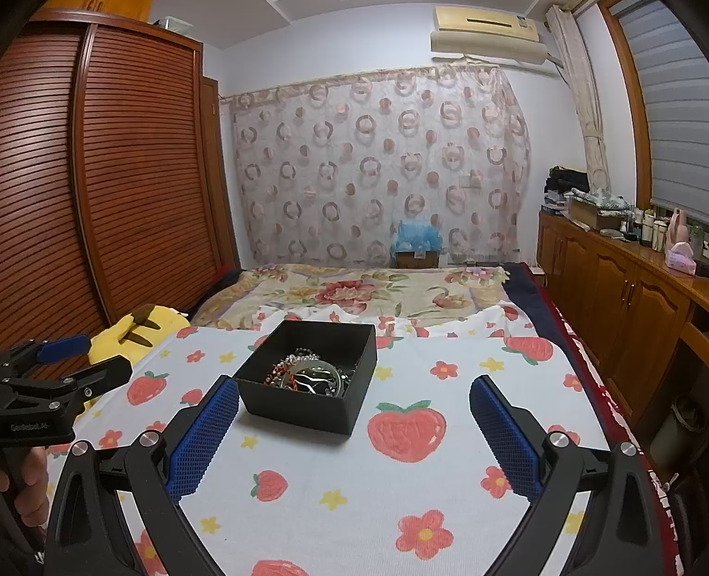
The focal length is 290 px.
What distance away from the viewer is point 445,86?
1.622m

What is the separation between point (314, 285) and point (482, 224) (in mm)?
1345

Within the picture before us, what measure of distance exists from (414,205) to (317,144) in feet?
2.842

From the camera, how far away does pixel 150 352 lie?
429mm

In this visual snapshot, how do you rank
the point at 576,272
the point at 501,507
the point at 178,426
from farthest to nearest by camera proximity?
the point at 576,272, the point at 501,507, the point at 178,426

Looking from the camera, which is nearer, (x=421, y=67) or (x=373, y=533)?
(x=373, y=533)

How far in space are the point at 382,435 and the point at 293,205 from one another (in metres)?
2.143

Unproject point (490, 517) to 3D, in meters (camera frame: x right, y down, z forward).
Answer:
(0.109, 0.181, 0.151)

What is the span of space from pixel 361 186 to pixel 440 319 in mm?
1389

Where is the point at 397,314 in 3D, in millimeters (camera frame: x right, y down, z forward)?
(164, 102, 1078)

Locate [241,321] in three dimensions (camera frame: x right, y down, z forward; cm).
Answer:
(-43.9, 12.7, 104.4)

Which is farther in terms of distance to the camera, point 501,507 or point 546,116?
point 546,116

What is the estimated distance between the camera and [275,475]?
0.217 meters

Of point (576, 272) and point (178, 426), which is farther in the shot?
point (576, 272)

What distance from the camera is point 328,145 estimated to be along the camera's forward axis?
1.956 meters

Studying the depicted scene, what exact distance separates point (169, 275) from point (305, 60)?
1.919m

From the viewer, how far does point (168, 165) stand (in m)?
0.963

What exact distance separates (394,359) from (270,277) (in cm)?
118.2

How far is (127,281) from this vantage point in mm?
796

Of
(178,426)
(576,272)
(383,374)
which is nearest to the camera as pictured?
(178,426)

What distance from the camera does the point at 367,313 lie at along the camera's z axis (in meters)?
1.105

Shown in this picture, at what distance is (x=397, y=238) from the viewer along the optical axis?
212.8 cm

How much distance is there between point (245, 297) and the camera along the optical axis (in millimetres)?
1196
